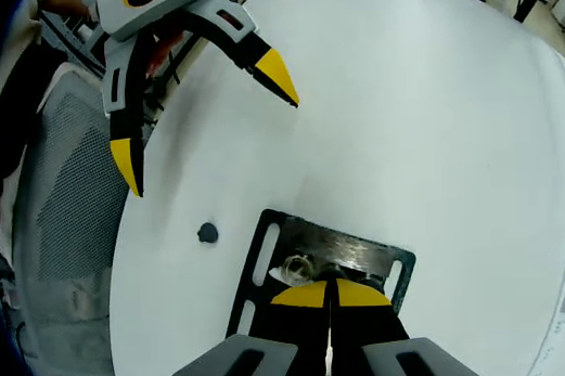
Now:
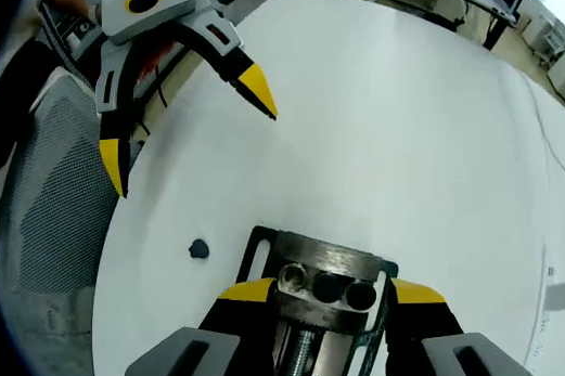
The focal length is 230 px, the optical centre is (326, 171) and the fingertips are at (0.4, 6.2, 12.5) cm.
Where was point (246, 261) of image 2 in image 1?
[255, 244]
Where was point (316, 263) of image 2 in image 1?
[324, 255]
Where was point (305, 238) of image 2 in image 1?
[314, 227]
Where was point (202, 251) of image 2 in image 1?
[211, 235]
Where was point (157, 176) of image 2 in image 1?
[172, 160]
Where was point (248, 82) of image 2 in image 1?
[266, 69]
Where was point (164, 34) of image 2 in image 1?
[171, 24]
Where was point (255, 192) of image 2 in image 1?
[267, 174]
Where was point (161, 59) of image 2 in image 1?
[171, 48]
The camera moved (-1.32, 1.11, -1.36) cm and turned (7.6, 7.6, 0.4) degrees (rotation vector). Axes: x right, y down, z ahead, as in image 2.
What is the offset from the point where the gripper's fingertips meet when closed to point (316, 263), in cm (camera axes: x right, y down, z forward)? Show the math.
Same point in image 1: (324, 255)
Lens distortion: small
With the camera's turn undone = (324, 255) rotated by (-7.6, -7.6, -0.4) degrees = (293, 293)
Shift in y = 293 − 263 = 30 px
Pixels from centre = 293 − 171 = 122 px
Depth = (focal length × move down − pixels from centre × move ahead) / shift = (230 × 1.11 − 122 × (-1.36)) / 30 = (255.3 − (-165.92)) / 30 = 421.22 / 30 = 14.0 cm
Right of the camera ≈ -0.6 cm
Down from the camera ≈ 6.0 cm
From the fingertips = (right, down, depth) − fingertips = (-0.6, 6.0, 14.0) − (0.4, 6.2, 12.5) = (-1.0, -0.2, 1.5) cm
If I closed now, would that point be between the fingertips? maybe
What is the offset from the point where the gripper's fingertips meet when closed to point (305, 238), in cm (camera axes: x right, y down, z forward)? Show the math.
Same point in image 1: (314, 227)
Lens distortion: small
With the camera's turn undone = (314, 227) rotated by (-7.6, -7.6, -0.4) degrees = (282, 262)
Shift in y = 262 − 238 = 24 px
Pixels from centre = 262 − 171 = 91 px
Depth = (focal length × move down − pixels from centre × move ahead) / shift = (230 × 1.11 − 91 × (-1.36)) / 24 = (255.3 − (-123.76)) / 24 = 379.06 / 24 = 15.8 cm
Right of the camera ≈ -1.5 cm
Down from the camera ≈ 4.8 cm
From the fingertips = (right, down, depth) − fingertips = (-1.5, 4.8, 15.8) − (0.4, 6.2, 12.5) = (-1.9, -1.4, 3.3) cm
If I closed now, would that point be between the fingertips? no
